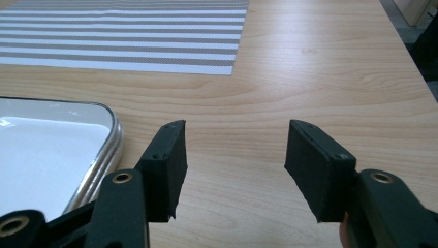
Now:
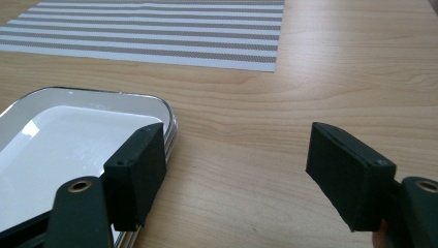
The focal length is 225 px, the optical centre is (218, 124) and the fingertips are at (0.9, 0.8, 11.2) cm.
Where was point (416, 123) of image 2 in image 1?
[364, 121]
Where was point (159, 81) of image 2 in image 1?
[115, 88]
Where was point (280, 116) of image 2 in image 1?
[233, 119]
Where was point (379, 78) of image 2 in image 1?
[332, 78]
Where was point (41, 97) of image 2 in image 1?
out of view
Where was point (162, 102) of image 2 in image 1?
[107, 110]
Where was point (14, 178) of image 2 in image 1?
out of view
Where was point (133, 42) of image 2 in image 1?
[93, 50]
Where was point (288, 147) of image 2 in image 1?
[238, 150]
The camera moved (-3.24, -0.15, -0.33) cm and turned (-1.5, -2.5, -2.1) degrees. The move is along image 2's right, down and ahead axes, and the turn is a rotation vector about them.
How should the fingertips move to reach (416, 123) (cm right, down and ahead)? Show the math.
Match in image 1: (364, 121)
Lens distortion: small
Without the rotation = (364, 121) rotated by (1.5, 2.5, 2.1) degrees = (379, 121)
Shift in x = 379 − 416 = -37 px
Pixels from centre = 379 − 218 = 161 px
Depth = (focal length × move right − pixels from centre × move ahead) ÷ shift = (225 × (-3.24) − 161 × (-0.33)) ÷ (-37) = (-729 − (-53.13)) ÷ (-37) = -675.87 ÷ (-37) = 18.3 cm
Right of the camera ≈ 16.4 cm
Down from the camera ≈ -0.1 cm
Offset = (right, down, depth) − fingertips = (16.4, -0.1, 18.3) − (0.9, 0.8, 11.2) = (15.5, -0.9, 7.1) cm
If I closed now, would that point be between the fingertips? no
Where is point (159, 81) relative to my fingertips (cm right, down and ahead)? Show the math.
Match in image 1: (115, 88)
Lens distortion: small
Without the rotation = (115, 88) rotated by (1.5, 2.5, 2.1) degrees = (128, 79)
Shift in x = 128 − 159 = -31 px
Pixels from centre = 128 − 218 = -90 px
Depth = (focal length × move right − pixels from centre × move ahead) ÷ shift = (225 × (-3.24) − (-90) × (-0.33)) ÷ (-31) = (-729 − 29.7) ÷ (-31) = -758.7 ÷ (-31) = 24.5 cm
Right of the camera = (x − centre x) × depth ÷ focal length = (159 − 218) × 24.5 ÷ 225 = -6.4 cm
Down from the camera = (y − centre y) × depth ÷ focal length = (81 − 124) × 24.5 ÷ 225 = -4.7 cm
Offset = (right, down, depth) − fingertips = (-6.4, -4.7, 24.5) − (0.9, 0.8, 11.2) = (-7.3, -5.5, 13.3) cm
If I closed now, would that point be between the fingertips? no
